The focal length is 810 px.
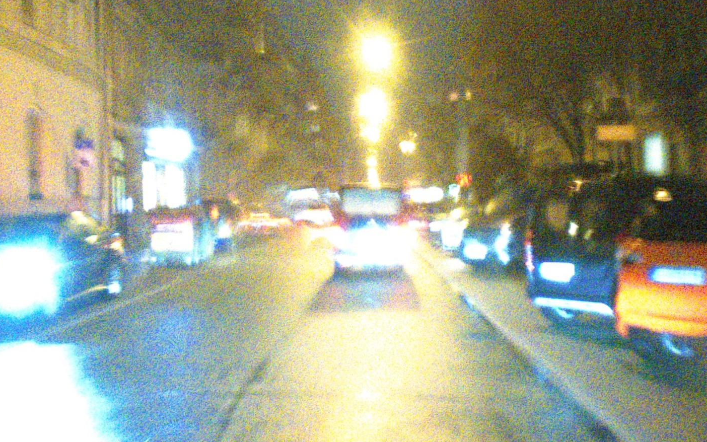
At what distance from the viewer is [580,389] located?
704 cm

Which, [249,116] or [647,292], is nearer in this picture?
[647,292]

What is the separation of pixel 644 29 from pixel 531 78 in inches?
327

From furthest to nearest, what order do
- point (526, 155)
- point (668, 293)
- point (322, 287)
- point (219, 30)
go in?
1. point (526, 155)
2. point (219, 30)
3. point (322, 287)
4. point (668, 293)

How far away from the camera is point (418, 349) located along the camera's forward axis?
9.04 metres

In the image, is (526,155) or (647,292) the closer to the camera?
(647,292)

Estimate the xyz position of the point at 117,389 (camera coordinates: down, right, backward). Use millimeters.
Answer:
(1365, -2007, -7014)

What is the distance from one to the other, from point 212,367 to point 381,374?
66.5 inches

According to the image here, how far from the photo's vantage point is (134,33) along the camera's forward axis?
1094 inches

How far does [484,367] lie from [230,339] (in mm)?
3163

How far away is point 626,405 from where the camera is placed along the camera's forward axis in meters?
6.66

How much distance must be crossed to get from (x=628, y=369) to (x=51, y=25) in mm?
17748

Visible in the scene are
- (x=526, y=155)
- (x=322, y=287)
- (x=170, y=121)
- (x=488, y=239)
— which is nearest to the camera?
(x=322, y=287)

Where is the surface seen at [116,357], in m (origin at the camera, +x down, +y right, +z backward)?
(1.33, -2.44, -8.47)

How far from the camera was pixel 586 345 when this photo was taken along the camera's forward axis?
29.6ft

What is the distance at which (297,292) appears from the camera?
14641 mm

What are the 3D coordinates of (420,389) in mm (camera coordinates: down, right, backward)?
(1413, 586, -7155)

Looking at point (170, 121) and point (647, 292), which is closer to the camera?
point (647, 292)

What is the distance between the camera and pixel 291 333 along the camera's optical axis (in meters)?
10.2

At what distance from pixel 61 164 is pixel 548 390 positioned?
1706cm

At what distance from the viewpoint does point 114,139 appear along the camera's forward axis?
2512cm

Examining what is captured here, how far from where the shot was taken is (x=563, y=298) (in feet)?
31.8

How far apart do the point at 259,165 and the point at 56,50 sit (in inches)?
1557
